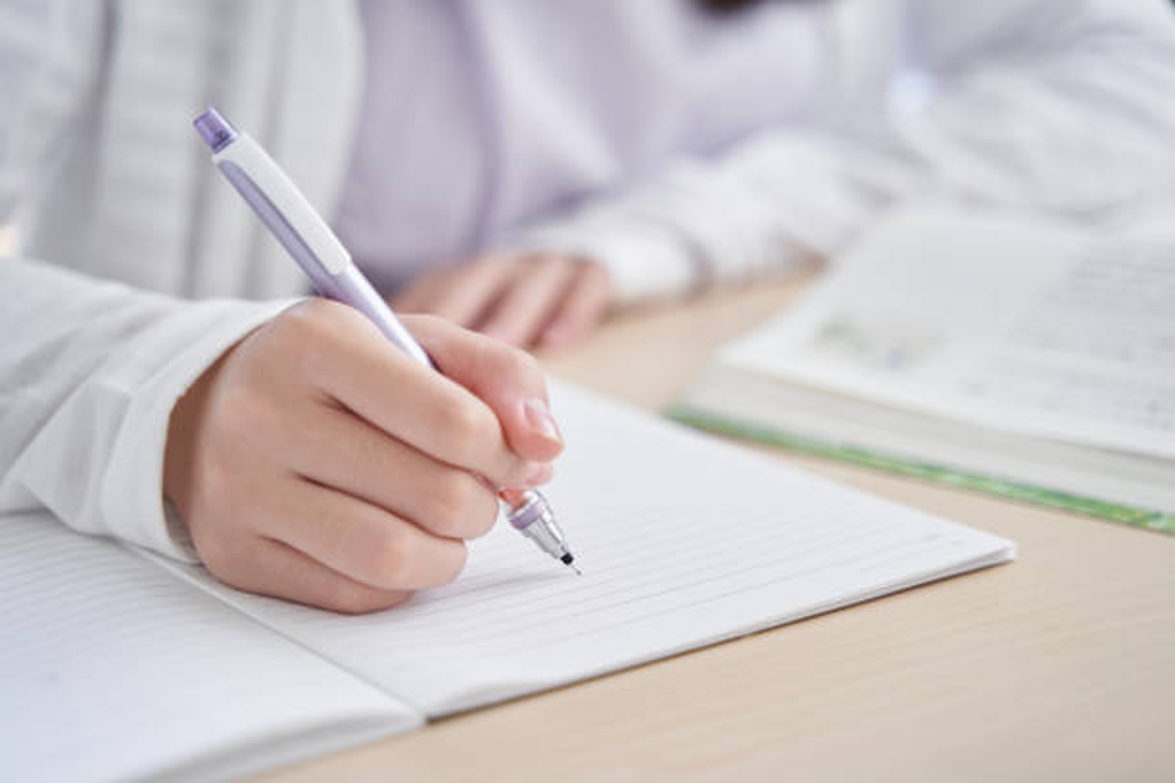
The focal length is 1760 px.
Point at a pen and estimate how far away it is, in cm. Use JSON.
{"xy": [340, 281], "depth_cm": 39.2}
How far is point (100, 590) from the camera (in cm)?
40.4
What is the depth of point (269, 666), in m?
0.36
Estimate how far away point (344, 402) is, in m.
0.38
